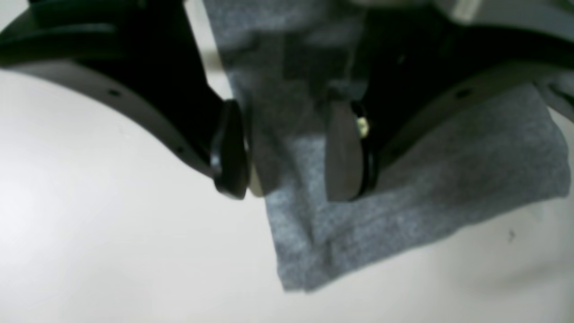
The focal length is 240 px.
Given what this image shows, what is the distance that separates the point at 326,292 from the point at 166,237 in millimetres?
79

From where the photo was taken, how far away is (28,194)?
99 mm

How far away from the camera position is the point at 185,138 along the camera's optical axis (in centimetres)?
7.1

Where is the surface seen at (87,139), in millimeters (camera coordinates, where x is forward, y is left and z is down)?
(106, 86, -10)

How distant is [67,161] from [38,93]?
0.03 meters

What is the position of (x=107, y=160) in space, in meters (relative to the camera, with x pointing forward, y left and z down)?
(0.106, 0.078, 0.000)

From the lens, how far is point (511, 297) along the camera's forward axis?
0.14m

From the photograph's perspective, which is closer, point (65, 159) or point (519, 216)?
point (65, 159)

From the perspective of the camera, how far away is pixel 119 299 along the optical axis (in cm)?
10.1

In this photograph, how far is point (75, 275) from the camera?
9.8 centimetres

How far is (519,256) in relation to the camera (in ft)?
0.48

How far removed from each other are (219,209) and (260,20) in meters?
0.09

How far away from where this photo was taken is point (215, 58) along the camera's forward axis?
0.12 metres

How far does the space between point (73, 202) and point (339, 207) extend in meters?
0.12

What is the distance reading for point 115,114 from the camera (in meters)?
0.11

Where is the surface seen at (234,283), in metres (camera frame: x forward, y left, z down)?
(0.110, 0.024, 0.055)

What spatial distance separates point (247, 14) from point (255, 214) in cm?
9.4

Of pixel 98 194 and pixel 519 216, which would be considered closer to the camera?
pixel 98 194

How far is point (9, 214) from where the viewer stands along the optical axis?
3.78 inches

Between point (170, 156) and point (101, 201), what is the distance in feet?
0.11

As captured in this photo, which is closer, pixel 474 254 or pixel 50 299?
pixel 50 299
